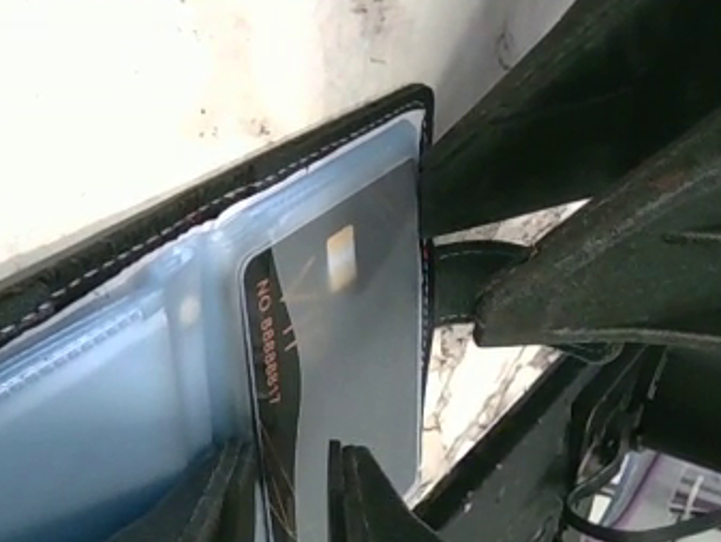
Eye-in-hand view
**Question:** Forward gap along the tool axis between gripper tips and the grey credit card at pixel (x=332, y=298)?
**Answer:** Around 2.7 centimetres to go.

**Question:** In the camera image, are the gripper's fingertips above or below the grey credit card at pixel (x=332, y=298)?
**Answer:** In the camera image, the gripper's fingertips are below the grey credit card at pixel (x=332, y=298).

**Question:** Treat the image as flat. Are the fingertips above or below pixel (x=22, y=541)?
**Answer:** In the image, the fingertips are above pixel (x=22, y=541).

